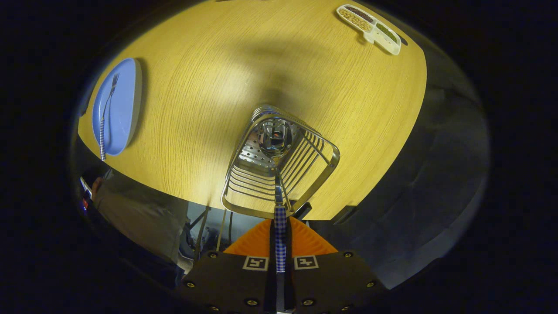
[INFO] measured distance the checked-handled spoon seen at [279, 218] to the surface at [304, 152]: 13.0 cm
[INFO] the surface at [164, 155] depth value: 17.9 cm
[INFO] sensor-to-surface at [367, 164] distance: 26.6 cm
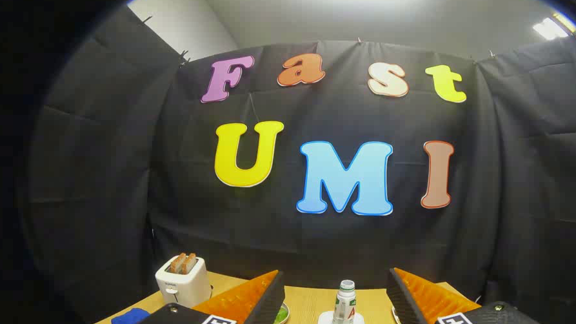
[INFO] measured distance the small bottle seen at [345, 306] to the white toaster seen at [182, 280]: 44.9 cm
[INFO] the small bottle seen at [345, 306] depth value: 39.3 cm
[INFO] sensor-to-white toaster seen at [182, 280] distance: 44.9 cm
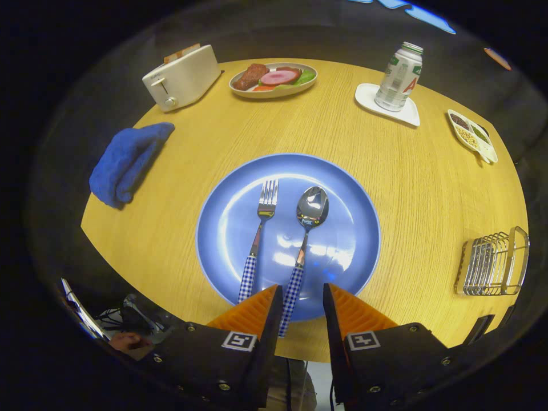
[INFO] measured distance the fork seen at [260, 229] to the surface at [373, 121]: 28.1 cm
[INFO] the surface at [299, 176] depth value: 23.0 cm
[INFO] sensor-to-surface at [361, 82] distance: 32.8 cm
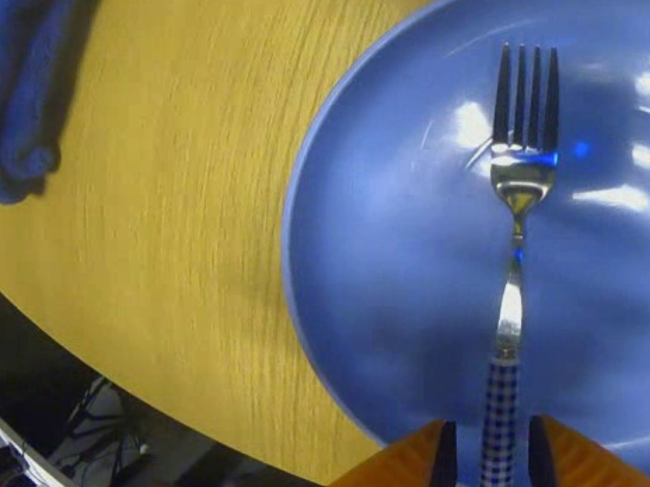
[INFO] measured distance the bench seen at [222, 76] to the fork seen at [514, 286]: 15.3 cm
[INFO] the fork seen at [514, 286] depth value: 13.5 cm
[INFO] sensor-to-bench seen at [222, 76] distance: 18.4 cm
